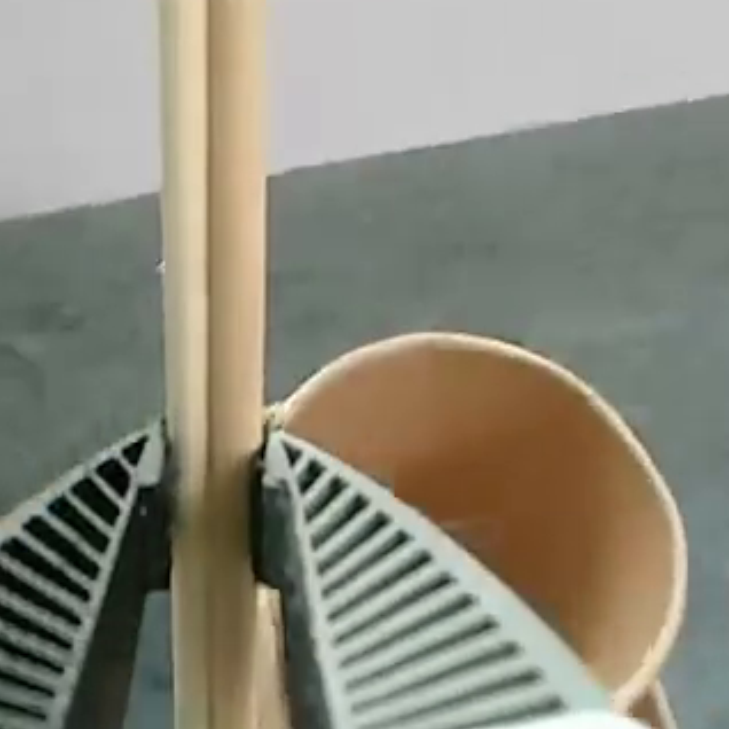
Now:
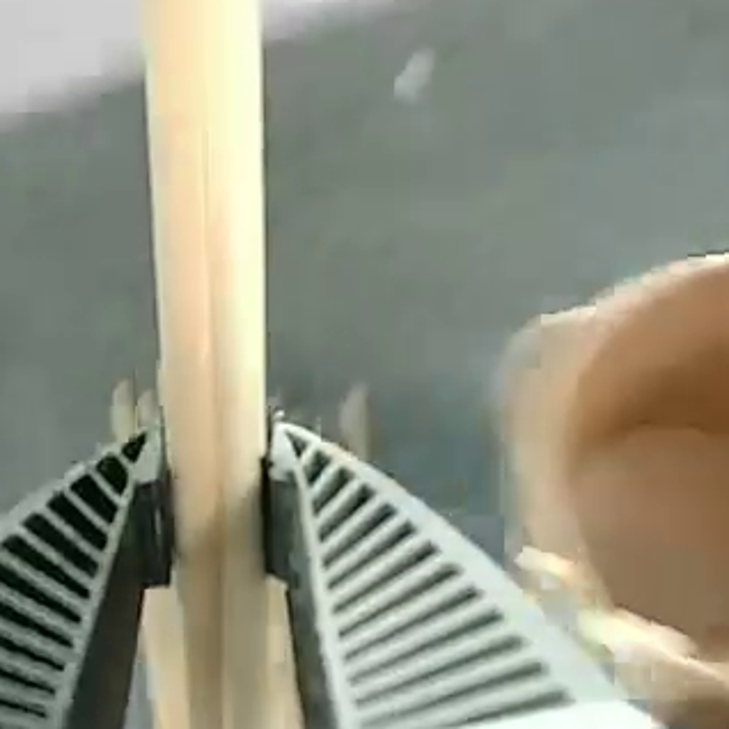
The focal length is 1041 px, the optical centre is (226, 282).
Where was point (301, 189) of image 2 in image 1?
[23, 343]
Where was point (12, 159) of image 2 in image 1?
out of view
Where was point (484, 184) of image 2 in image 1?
hidden
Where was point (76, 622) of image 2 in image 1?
on the gripper
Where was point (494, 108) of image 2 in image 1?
hidden
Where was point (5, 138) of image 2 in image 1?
out of view
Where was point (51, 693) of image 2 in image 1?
on the gripper
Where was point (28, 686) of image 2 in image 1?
on the gripper
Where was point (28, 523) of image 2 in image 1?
on the gripper
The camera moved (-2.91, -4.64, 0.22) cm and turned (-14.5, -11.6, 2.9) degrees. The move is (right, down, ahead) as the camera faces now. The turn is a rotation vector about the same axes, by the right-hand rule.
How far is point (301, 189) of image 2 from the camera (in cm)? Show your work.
In image 1: (23, 343)
Lens distortion: small
With the camera's turn undone = (23, 343) rotated by (14.5, 11.6, -2.9) degrees = (232, 82)
Parallax in y = 82 − 189 = -107 px
Pixels from centre = 82 − 282 = -200 px
Depth = (focal length × move down − pixels from centre × move ahead) / parallax = (1041 × (-4.64) − (-200) × 0.22) / (-107) = (-4830.24 − (-44)) / (-107) = -4786.24 / (-107) = 44.7 cm
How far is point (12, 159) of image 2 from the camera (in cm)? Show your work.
In image 1: out of view, so can't triangulate
Estimated depth ≈ 47.9 cm
